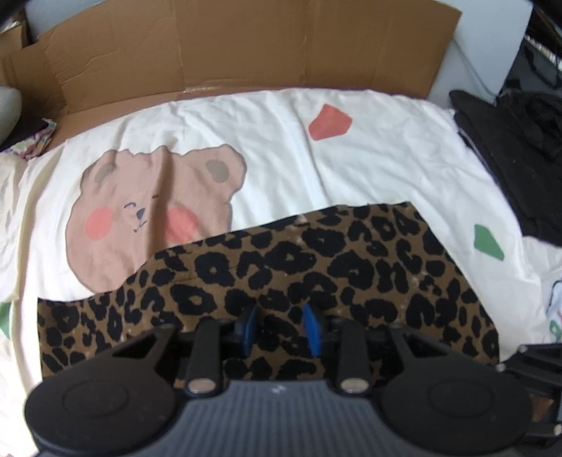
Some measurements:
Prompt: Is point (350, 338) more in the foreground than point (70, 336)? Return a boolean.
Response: true

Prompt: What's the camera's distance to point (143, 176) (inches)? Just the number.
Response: 9.7

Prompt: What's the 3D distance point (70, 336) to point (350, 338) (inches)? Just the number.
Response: 8.5

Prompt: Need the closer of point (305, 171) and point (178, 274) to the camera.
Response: point (178, 274)

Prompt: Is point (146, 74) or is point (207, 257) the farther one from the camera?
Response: point (146, 74)

